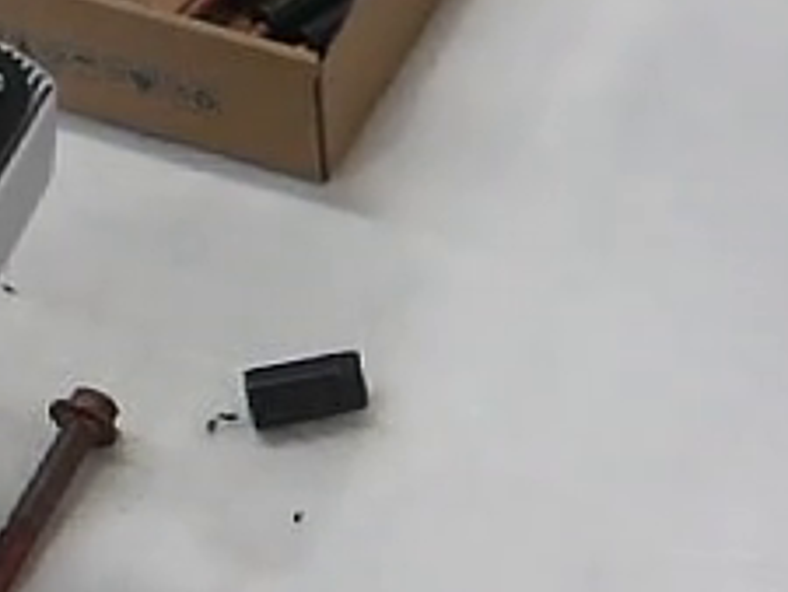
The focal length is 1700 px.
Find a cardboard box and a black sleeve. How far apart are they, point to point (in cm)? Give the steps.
Cardboard box: at (138, 68), depth ~ 55.5 cm
Black sleeve: at (302, 387), depth ~ 50.0 cm
Difference in the image plane ~ 12.2 cm
Depth difference = 55.5 - 50.0 = 5.5 cm
Total distance = sqrt(difference in the image plane**2 + depth difference**2) = sqrt(12.2**2 + 5.5**2) = 13.4 cm
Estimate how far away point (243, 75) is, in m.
0.540
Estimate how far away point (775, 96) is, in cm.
59.8
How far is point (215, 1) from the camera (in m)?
0.588
